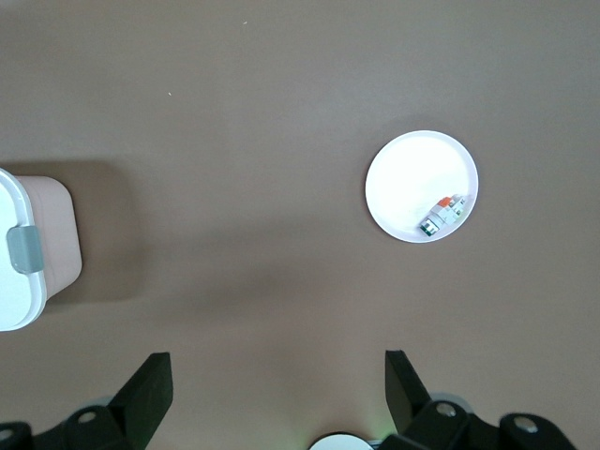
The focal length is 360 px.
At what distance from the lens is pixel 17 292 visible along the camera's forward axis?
498 millimetres

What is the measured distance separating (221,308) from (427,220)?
1.295ft

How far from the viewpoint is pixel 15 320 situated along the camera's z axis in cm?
50.7

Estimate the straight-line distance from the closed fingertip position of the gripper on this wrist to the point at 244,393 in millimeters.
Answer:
598

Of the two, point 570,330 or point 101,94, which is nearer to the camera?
point 101,94

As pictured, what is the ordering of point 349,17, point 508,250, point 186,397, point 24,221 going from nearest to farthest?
point 24,221, point 349,17, point 508,250, point 186,397

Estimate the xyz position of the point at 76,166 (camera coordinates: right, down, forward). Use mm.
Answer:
(-391, -104, 622)

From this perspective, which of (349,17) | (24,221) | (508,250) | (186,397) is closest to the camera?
(24,221)

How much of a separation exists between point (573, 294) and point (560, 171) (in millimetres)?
224

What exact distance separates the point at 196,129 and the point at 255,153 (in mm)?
106

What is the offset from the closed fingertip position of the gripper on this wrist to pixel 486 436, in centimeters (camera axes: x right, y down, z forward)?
(6.2, -0.2, -6.5)

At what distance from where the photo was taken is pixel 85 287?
2.171 ft

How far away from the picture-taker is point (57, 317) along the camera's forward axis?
67.4 cm

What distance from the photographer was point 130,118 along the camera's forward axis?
1.988 feet

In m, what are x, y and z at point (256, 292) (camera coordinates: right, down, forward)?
(-0.083, 0.118, 0.654)

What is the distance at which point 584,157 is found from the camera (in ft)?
1.960

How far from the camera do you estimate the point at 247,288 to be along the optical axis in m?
0.653

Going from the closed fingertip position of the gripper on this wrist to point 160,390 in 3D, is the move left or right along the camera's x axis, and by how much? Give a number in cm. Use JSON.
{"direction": "left", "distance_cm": 4.4}

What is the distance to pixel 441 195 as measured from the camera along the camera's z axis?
0.611 meters

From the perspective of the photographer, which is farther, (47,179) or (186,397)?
(186,397)

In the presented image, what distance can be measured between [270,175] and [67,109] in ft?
1.178

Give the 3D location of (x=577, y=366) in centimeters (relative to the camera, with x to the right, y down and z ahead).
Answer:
(50.9, 25.9, 66.5)

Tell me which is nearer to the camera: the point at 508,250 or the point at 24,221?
the point at 24,221

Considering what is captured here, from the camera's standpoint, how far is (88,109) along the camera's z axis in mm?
605

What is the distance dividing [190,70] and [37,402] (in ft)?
2.294

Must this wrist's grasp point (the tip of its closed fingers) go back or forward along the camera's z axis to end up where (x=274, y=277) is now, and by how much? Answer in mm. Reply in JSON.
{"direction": "forward", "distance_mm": 485}

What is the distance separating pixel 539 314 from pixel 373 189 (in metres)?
0.382
